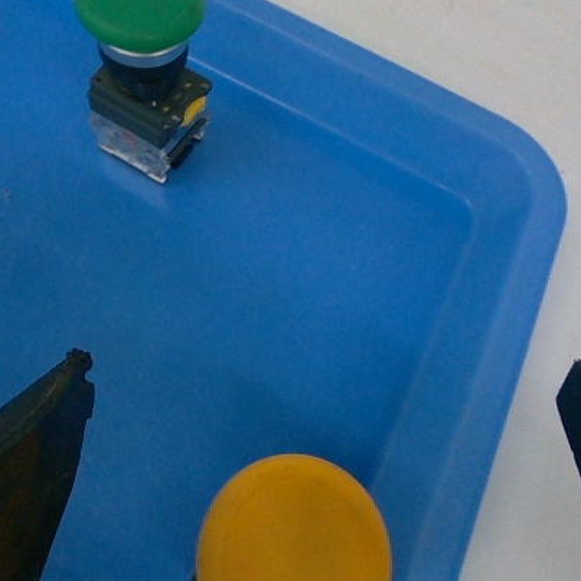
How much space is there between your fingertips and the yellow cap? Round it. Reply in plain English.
I'd put it at 3 cm.
